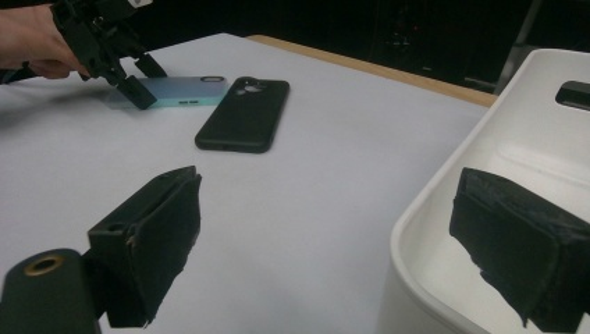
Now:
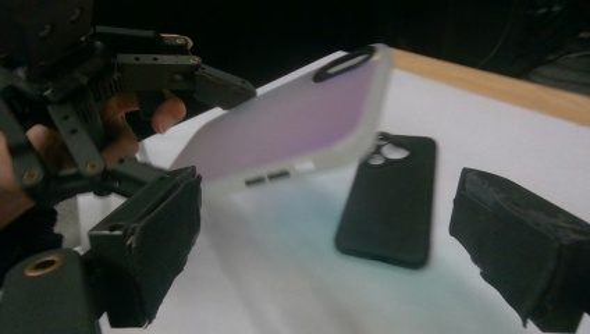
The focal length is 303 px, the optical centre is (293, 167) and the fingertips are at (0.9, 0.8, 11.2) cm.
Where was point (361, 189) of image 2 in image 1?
[225, 107]
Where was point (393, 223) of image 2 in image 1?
[245, 126]
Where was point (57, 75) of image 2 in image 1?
out of view
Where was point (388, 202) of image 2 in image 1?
[245, 114]
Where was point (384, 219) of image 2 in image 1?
[239, 123]
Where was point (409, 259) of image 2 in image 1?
[255, 144]
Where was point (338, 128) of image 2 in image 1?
out of view
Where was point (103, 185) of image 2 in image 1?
out of view
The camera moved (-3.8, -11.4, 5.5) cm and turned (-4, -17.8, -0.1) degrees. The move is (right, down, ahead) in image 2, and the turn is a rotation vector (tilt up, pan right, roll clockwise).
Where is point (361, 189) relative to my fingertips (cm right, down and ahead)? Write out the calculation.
Same point in image 1: (225, 107)
Lens distortion: small
Without the rotation = (225, 107) rotated by (4, 17.8, 0.1) degrees = (320, 86)
Shift in y = 86 - 189 = -103 px
Pixels from centre = 86 - 167 = -81 px
Depth = (focal length * move down - pixels from centre * move ahead) / shift = (303 * (-11.4) - (-81) * 5.5) / (-103) = (-3454.2 - (-445.5)) / (-103) = -3008.7 / (-103) = 29.2 cm
Right of the camera = (x - centre x) * depth / focal length = (361 - 293) * 29.2 / 303 = 6.6 cm
Down from the camera = (y - centre y) * depth / focal length = (189 - 167) * 29.2 / 303 = 2.1 cm
From the fingertips = (right, down, depth) - fingertips = (6.6, 2.1, 29.2) - (0.9, 0.8, 11.2) = (5.7, 1.3, 18.0) cm
Between the fingers? no
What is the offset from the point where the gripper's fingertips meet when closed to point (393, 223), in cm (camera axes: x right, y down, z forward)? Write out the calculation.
Same point in image 1: (245, 126)
Lens distortion: small
Without the rotation = (245, 126) rotated by (4, 17.8, 0.1) degrees = (340, 104)
Shift in y = 104 - 223 = -119 px
Pixels from centre = 104 - 167 = -63 px
Depth = (focal length * move down - pixels from centre * move ahead) / shift = (303 * (-11.4) - (-63) * 5.5) / (-119) = (-3454.2 - (-346.5)) / (-119) = -3107.7 / (-119) = 26.1 cm
Right of the camera = (x - centre x) * depth / focal length = (393 - 293) * 26.1 / 303 = 8.6 cm
Down from the camera = (y - centre y) * depth / focal length = (223 - 167) * 26.1 / 303 = 4.8 cm
From the fingertips = (right, down, depth) - fingertips = (8.6, 4.8, 26.1) - (0.9, 0.8, 11.2) = (7.7, 4.0, 14.9) cm
Between the fingers? no
